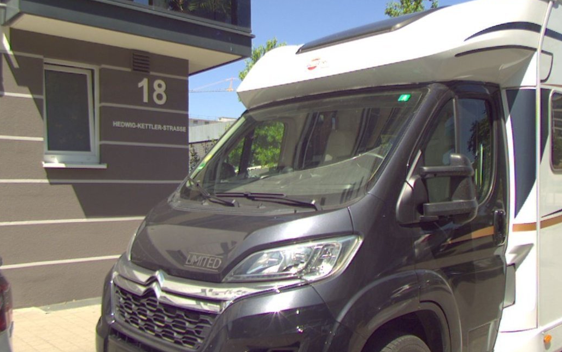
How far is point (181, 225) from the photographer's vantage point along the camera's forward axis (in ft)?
10.0

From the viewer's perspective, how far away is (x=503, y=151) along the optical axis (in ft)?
11.6

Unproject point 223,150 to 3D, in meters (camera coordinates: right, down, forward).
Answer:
(-0.44, -0.18, 4.07)

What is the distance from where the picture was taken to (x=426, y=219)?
292cm

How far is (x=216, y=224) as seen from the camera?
2.93 m

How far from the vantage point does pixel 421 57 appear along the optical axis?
3243 mm

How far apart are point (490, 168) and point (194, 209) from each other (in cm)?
191

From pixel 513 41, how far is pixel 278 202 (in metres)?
1.76

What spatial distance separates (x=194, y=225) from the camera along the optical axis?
117 inches

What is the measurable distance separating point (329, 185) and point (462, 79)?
112 cm

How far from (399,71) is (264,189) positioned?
107 centimetres

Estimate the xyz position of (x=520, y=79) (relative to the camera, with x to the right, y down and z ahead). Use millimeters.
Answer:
(1556, -605, 3663)

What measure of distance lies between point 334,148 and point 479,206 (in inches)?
63.3

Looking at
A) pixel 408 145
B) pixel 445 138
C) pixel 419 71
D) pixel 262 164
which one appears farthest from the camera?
pixel 445 138

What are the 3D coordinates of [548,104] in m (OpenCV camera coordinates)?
(1.76, -0.45, 3.72)

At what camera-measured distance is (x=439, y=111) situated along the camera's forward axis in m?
3.21

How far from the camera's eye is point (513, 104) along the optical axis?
3.65 meters

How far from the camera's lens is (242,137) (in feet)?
14.3

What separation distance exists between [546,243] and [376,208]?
1.62 meters

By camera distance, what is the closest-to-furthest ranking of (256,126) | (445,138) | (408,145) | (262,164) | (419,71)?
1. (408,145)
2. (419,71)
3. (262,164)
4. (445,138)
5. (256,126)

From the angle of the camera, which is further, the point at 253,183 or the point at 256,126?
the point at 256,126

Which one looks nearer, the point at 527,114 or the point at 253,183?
the point at 253,183

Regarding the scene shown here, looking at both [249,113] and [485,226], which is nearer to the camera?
[485,226]
